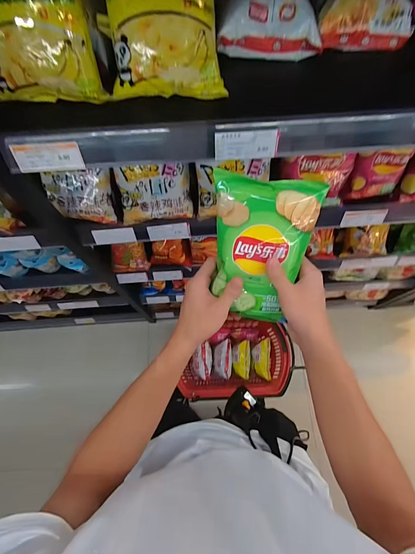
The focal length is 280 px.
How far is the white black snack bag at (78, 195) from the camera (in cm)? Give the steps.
Edge pixels: (44, 189), (111, 189)
Actual span ~ 14.3 cm
Span in the image = 111 - 44 = 67 px
Depth = focal length * actual span / span in the image = 280 * 14.3 / 67 = 59.8 cm
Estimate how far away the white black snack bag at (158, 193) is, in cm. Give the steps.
Edge pixels: (116, 183), (189, 176)
Actual span ~ 15.3 cm
Span in the image = sqrt((189 - 116)**2 + (183 - 176)**2) = 73 px
Depth = focal length * actual span / span in the image = 280 * 15.3 / 73 = 58.7 cm
